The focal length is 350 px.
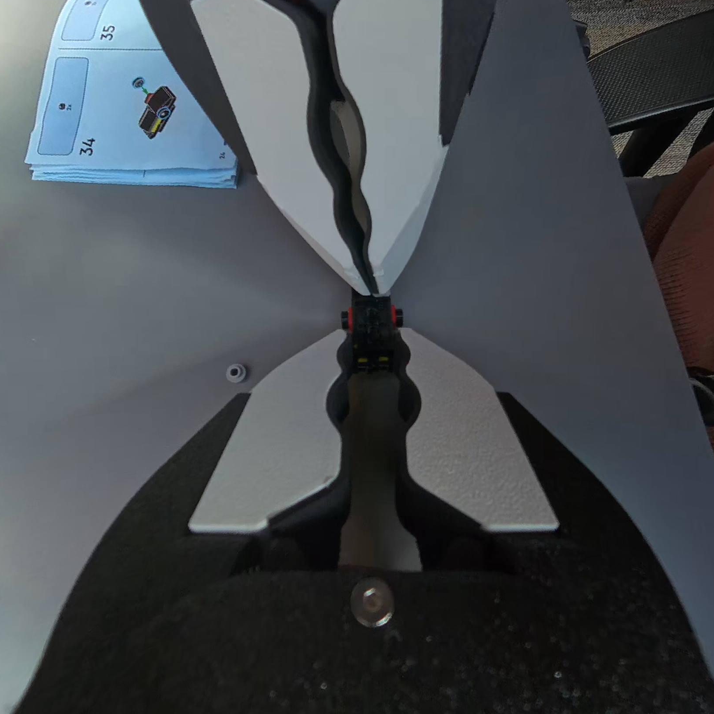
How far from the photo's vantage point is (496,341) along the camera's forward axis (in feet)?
0.488

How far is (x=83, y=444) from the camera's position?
0.486ft

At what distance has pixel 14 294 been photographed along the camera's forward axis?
169mm

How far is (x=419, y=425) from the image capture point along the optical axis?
8.3 cm

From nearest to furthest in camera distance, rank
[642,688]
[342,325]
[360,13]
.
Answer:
[642,688], [360,13], [342,325]

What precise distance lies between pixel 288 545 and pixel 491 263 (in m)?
0.144

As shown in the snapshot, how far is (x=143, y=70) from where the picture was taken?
18.5 centimetres

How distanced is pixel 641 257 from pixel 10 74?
34.0 cm

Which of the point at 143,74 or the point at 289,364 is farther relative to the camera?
the point at 143,74

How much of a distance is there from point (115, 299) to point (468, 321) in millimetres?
158

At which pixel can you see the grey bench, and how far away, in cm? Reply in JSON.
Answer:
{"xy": [138, 278], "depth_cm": 16.7}

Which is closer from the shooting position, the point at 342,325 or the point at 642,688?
the point at 642,688

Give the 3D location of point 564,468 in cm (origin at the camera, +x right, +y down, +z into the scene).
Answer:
(4.3, 2.3, 7.1)

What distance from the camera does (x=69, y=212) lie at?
0.587 ft

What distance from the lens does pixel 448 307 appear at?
154 mm

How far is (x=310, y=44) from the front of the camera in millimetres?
92

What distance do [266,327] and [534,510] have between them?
0.125m

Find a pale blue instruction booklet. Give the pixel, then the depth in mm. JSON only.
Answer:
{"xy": [106, 119], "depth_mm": 183}

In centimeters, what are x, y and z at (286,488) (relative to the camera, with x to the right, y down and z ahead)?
(-1.4, 2.6, 7.0)

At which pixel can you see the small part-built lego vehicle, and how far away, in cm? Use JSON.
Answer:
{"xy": [371, 333], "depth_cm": 13.7}
